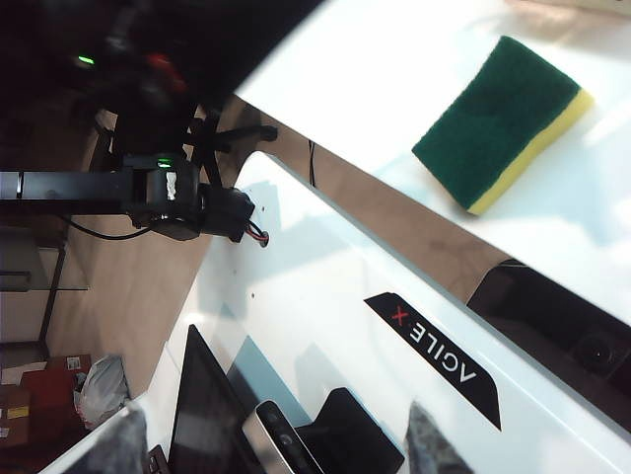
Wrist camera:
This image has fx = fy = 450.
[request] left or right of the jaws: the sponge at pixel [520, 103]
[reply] Going by the photo, right.
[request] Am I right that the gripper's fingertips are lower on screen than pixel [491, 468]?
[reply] No.
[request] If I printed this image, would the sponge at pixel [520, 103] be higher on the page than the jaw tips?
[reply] Yes.
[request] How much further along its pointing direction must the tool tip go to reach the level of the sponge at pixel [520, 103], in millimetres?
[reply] Estimated 238 millimetres.
